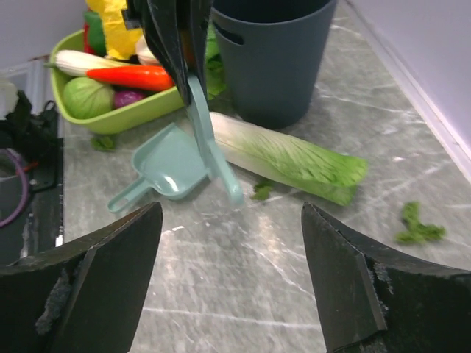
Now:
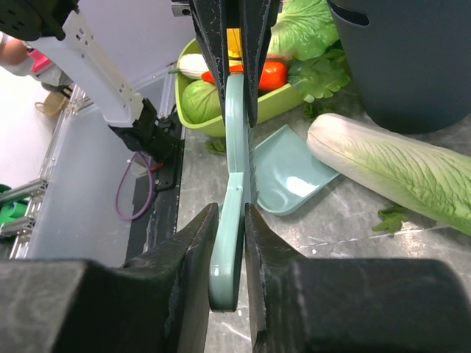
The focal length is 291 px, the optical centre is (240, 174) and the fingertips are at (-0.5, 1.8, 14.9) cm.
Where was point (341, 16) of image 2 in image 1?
[224, 36]
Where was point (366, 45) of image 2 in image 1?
[241, 59]
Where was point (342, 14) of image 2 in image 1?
[225, 34]
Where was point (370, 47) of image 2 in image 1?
[244, 61]
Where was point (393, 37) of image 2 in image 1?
[259, 55]
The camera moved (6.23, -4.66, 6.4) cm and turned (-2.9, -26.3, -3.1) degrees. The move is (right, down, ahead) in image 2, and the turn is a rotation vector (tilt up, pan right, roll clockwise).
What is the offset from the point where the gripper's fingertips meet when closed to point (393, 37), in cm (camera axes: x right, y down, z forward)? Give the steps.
Same point in image 1: (259, 55)
Lens distortion: small, but there's too little parallax to triangulate reliably
Depth by eye ≈ 27.4 cm
Right of the camera ≈ 14.6 cm
Down from the camera ≈ -13.2 cm
From the fingertips = (right, down, depth) - fingertips = (14.6, -13.2, 27.4) - (-0.5, 1.8, 14.9) = (15.1, -15.0, 12.5) cm
If I closed now, would that point be between the fingertips? no
